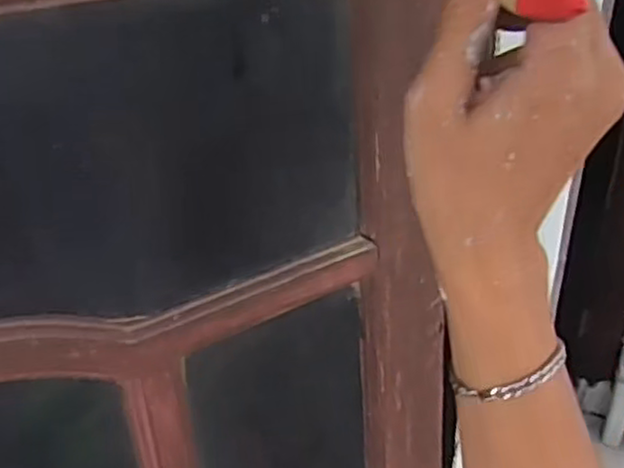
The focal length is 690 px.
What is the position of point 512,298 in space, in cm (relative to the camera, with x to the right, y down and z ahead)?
(8.0, 2.6, 27.2)

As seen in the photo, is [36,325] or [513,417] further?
[36,325]

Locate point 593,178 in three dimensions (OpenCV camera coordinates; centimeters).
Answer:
(103.4, -20.2, 249.9)

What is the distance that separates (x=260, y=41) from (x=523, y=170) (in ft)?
0.548

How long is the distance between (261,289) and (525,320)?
6.68 inches

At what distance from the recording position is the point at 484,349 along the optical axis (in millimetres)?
280

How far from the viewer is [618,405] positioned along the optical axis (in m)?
2.501

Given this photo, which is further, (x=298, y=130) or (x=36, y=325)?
(x=298, y=130)

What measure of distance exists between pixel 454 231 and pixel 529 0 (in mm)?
89

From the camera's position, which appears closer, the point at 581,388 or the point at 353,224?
the point at 353,224

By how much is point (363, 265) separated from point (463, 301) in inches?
6.50

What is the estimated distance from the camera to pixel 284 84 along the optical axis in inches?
14.70

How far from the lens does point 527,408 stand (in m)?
0.287

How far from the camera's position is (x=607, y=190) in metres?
2.465

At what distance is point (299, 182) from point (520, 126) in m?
0.184

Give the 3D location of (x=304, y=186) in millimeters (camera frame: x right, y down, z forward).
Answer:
(-4, -28, 407)

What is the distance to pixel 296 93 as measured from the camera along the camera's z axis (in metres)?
0.381

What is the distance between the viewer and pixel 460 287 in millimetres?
277

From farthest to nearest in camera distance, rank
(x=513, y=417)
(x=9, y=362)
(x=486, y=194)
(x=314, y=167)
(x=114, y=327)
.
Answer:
(x=314, y=167)
(x=114, y=327)
(x=9, y=362)
(x=513, y=417)
(x=486, y=194)

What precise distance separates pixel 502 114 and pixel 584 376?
2564 millimetres

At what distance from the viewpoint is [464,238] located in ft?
0.878

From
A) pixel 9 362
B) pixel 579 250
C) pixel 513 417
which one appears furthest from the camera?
pixel 579 250

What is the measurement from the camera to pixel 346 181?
42.1 centimetres
